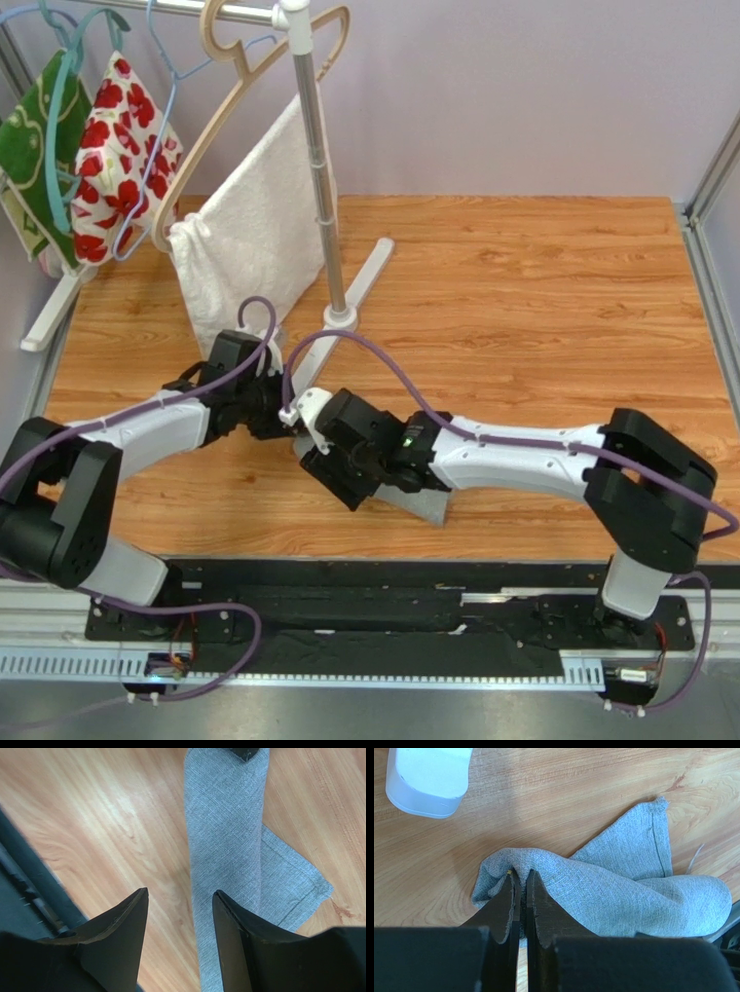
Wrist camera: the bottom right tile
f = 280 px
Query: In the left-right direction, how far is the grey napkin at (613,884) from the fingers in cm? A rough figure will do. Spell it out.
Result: Six centimetres to the right.
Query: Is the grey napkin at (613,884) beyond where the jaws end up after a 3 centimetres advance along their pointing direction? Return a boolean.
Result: False
